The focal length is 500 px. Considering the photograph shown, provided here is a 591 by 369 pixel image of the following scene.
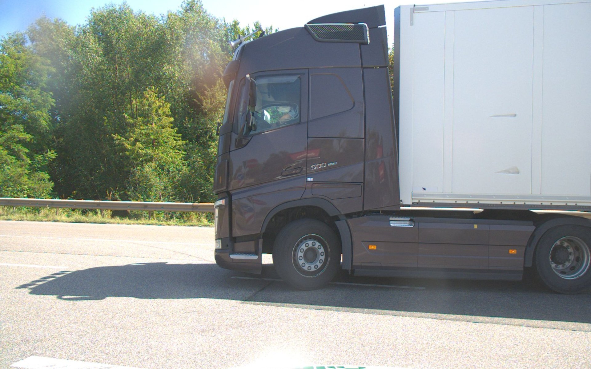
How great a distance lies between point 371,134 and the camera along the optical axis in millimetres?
7115

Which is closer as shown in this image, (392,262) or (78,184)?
(392,262)

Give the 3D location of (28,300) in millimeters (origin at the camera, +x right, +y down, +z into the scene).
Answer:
(-3535, 1472, 6458)

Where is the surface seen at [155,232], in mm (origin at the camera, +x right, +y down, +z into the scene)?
(-4243, 1440, 14553)

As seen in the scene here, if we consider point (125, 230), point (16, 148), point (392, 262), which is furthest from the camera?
point (16, 148)

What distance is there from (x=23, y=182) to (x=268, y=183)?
23629 mm

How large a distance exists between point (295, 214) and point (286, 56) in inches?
91.0

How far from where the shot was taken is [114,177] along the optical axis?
3646 cm

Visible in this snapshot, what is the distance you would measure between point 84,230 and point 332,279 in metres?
10.6

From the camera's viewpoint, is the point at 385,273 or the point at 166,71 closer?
the point at 385,273

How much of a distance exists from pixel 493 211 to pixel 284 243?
12.0 ft

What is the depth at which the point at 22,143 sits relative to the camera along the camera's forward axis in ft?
109

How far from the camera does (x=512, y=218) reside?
759cm

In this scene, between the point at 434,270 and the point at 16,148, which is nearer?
the point at 434,270

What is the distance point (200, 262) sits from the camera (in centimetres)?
940

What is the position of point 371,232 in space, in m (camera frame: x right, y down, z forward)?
(1.01, 0.69, 7.06)

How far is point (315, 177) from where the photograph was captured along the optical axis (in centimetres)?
708

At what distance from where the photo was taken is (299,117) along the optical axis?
23.6 feet

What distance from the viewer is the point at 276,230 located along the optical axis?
7.79m

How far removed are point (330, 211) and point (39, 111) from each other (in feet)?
94.9

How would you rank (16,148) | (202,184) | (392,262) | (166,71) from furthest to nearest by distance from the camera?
(166,71), (16,148), (202,184), (392,262)

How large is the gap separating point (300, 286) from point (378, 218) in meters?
1.50

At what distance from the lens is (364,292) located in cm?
698
